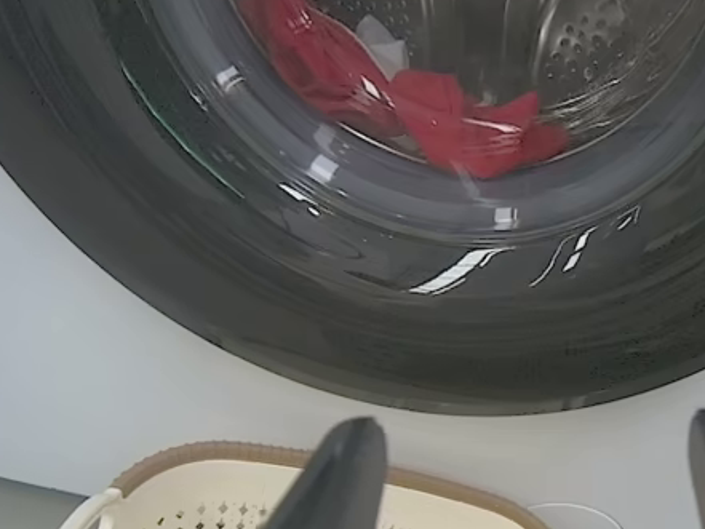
### In this image, which is closer: the spot at column 426, row 472 or the spot at column 365, row 163?
The spot at column 365, row 163.

### From this vantage point, how far off is the spot at column 358, row 280? Give it in centimeters. Round it.
42 cm.

### What is the distance between the camera and the spot at column 299, row 149? Give it in centimeters. Round it.
44 cm.

### Pick the farther one: the spot at column 462, row 408 or the spot at column 43, row 350.
The spot at column 43, row 350.

### quick q: the spot at column 541, row 336 under 30 cm from the cam?
No.

### Distance between the spot at column 426, row 472 and the spot at column 299, row 149 please
Give it in centimeters. Round it.
23 cm.

